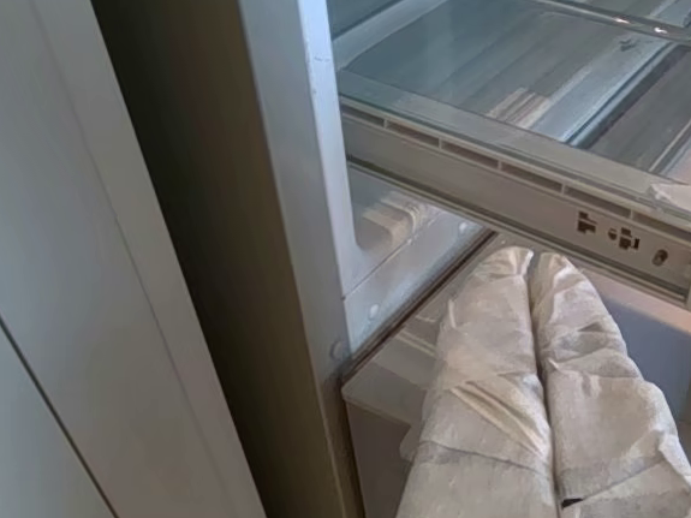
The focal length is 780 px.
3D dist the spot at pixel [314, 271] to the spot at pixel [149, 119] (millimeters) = 91
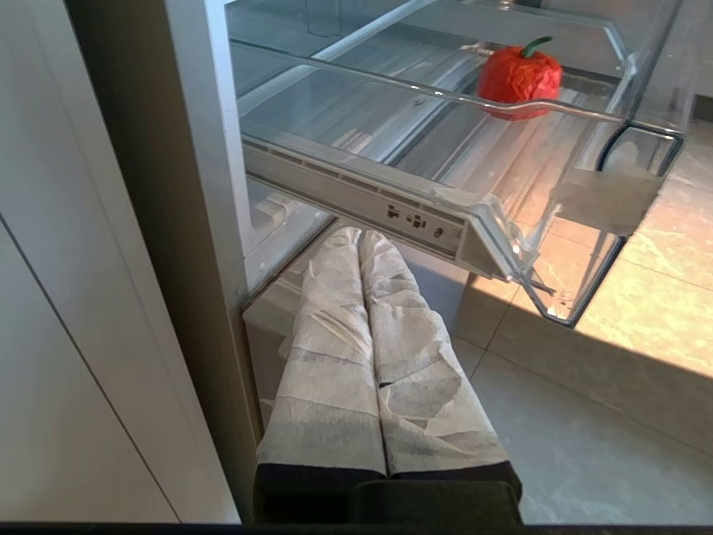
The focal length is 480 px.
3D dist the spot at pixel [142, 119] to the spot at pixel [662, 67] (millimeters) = 285
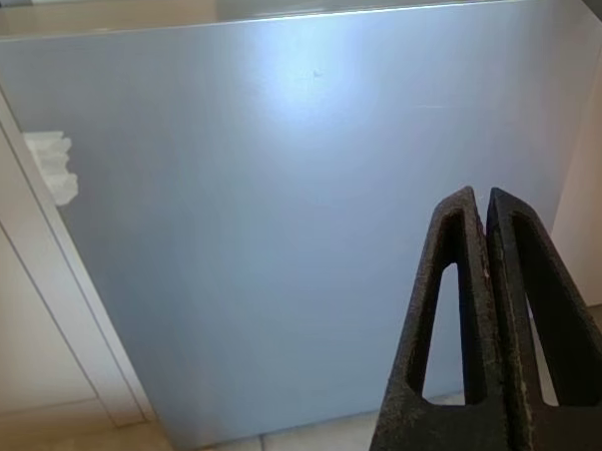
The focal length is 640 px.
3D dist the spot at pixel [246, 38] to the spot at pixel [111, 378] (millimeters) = 680
